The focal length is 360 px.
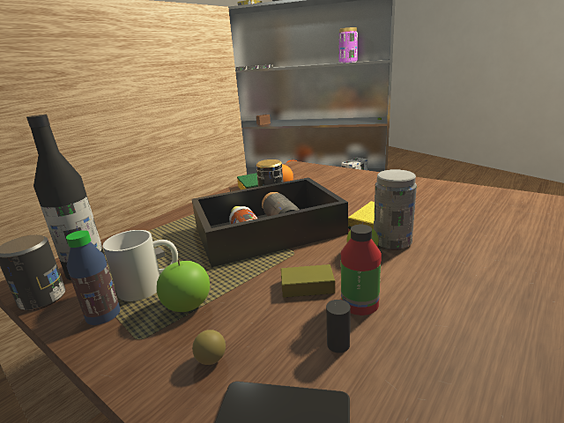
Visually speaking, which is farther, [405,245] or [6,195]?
[6,195]

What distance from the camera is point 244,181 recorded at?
1.074m

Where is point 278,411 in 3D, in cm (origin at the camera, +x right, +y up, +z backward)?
(-0.4, -21.8, -39.2)

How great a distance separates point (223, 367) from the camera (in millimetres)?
464

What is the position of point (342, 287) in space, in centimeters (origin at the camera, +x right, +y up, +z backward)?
(9.2, -11.6, -54.7)

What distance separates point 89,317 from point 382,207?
53.2 centimetres

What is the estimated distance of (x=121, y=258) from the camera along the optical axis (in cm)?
57.8

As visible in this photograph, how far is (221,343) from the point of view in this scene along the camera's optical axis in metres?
0.462

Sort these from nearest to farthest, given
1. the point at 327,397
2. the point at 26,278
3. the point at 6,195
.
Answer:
the point at 327,397 → the point at 26,278 → the point at 6,195

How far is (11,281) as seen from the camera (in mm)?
581

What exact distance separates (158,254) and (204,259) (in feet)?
0.320

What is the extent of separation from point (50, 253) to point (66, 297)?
85 mm

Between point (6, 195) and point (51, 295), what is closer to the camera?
point (51, 295)

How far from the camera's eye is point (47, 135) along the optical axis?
607 millimetres

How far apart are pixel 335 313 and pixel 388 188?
0.301 meters

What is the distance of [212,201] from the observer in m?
0.847

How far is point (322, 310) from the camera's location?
55.6cm

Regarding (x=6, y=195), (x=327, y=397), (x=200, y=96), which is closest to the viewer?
(x=327, y=397)

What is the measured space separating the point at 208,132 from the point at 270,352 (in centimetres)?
104.8

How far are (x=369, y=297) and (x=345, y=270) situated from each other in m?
0.053

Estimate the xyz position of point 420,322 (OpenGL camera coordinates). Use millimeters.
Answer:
(199, -159, -517)

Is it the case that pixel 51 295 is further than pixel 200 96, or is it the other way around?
pixel 200 96

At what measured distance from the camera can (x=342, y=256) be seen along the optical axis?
52.6 centimetres
